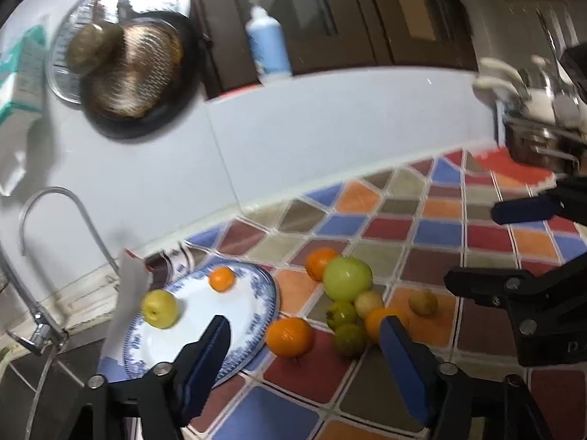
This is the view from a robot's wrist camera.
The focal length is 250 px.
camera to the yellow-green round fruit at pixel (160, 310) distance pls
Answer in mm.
263mm
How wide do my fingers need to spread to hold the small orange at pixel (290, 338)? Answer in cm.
4.1cm
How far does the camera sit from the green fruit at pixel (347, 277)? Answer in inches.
9.2in
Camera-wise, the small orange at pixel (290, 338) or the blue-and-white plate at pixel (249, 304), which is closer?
The small orange
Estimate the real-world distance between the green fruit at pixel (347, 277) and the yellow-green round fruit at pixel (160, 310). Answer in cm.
22.0cm
